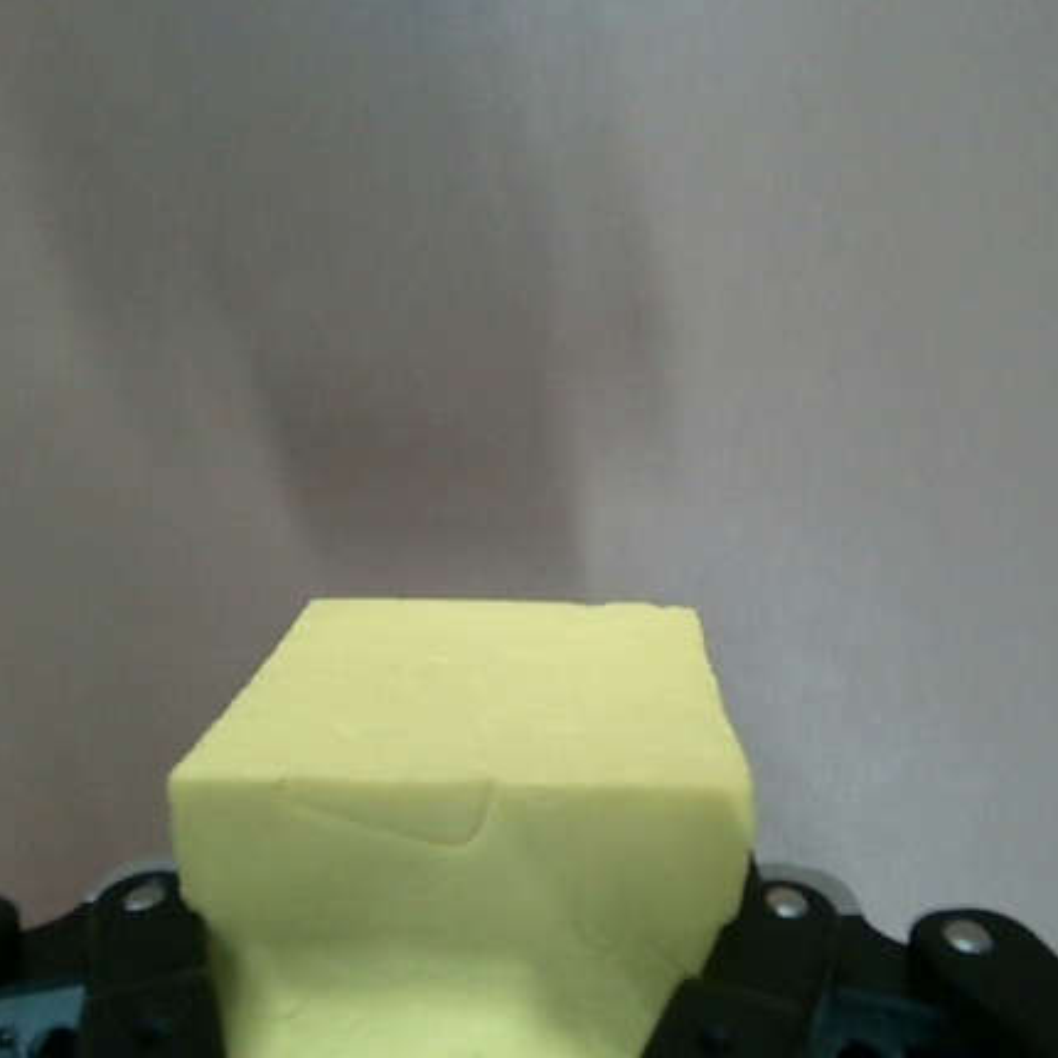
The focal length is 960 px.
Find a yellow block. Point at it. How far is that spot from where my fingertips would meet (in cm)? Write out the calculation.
Where the fingertips would meet: pixel (494, 838), depth: about 16.4 cm
Yellow block: pixel (466, 818), depth: about 10.4 cm
Forward = object depth - fingertip depth = 10.4 - 16.4 = -6.0 cm
Right of the fingertips: about 0.1 cm
Down from the fingertips: about -2.5 cm
Distance = sqrt(forward^2 + right^2 + down^2) = sqrt((-6.0)^2 + 0.1^2 + (-2.5)^2) = 6.5 cm
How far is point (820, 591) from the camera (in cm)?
24.9
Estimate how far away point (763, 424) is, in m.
0.242
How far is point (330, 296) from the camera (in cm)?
24.0
